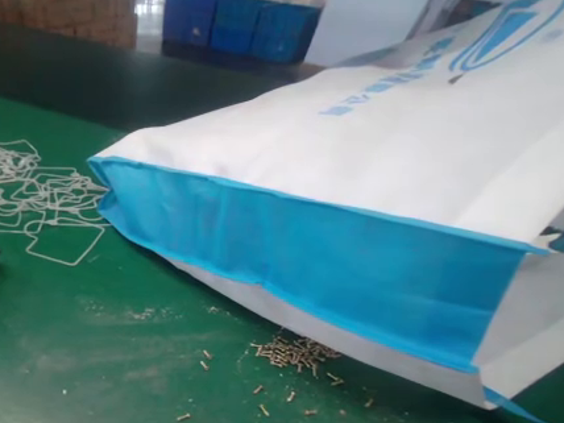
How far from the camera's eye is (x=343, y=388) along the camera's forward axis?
1.048 feet

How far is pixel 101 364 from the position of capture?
27.1 centimetres

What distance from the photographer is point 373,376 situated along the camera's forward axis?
13.45 inches

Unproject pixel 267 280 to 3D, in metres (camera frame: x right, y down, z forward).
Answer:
(-0.010, 0.066, 0.306)

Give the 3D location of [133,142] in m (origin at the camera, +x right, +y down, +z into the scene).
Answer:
(-0.148, -0.093, 0.416)

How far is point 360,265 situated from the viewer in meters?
0.248

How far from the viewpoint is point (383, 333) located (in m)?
0.248

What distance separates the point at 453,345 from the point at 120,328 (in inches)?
9.09

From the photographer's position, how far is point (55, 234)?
39.9cm

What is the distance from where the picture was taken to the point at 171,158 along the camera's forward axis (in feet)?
1.162

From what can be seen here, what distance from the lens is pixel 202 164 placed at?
0.329 meters

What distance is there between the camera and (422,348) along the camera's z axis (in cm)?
23.7

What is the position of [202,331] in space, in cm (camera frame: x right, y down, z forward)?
(-6.4, 13.2, 33.0)

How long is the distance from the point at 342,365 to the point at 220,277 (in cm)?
13.5
